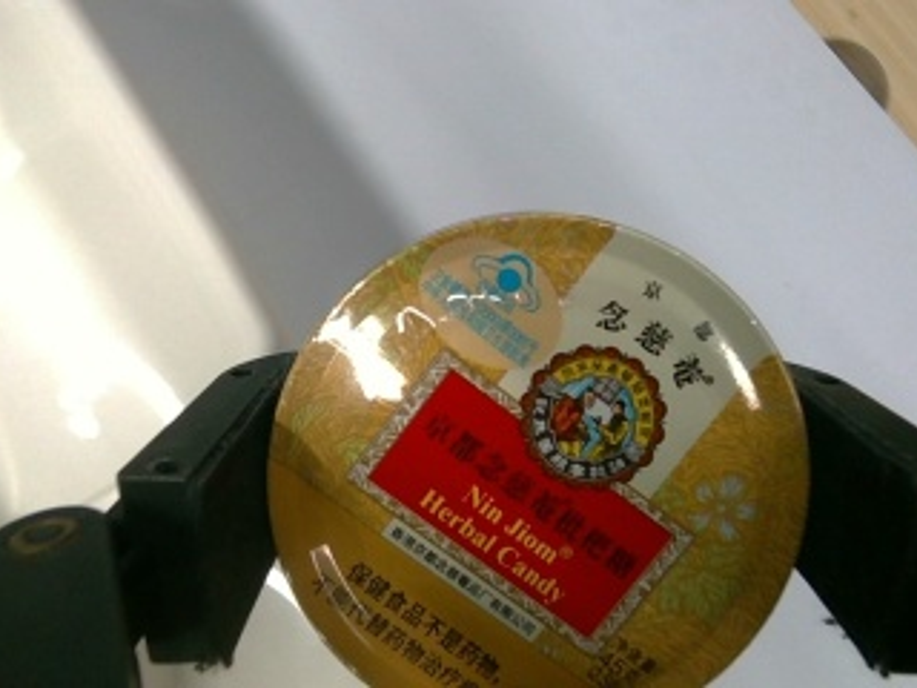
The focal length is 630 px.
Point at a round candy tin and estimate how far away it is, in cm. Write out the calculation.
Pixel: (540, 442)
Edges: (273, 450), (803, 450)
Apparent span = 803 - 273 = 530 px
Actual span: about 5.9 cm
Depth = focal length * actual span / apparent span = 630 * 5.9 / 530 = 7.0 cm
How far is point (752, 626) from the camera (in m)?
0.070
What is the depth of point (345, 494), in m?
0.069
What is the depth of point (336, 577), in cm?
7.0
